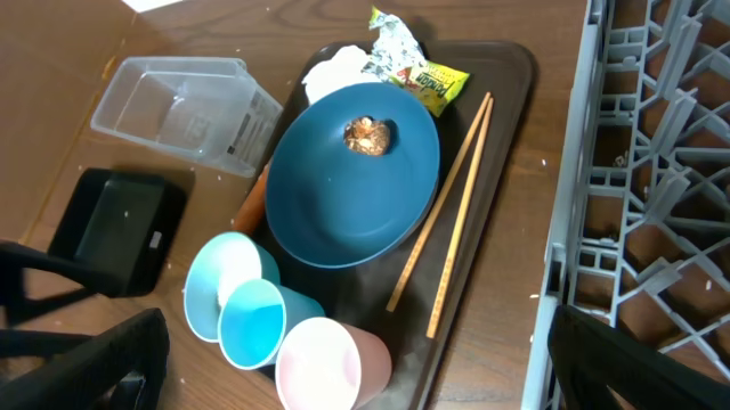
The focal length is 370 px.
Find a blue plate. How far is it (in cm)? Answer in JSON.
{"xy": [348, 198], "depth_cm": 41.6}
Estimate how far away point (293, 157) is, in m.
0.435
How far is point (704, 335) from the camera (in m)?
0.243
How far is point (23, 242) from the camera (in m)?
0.767
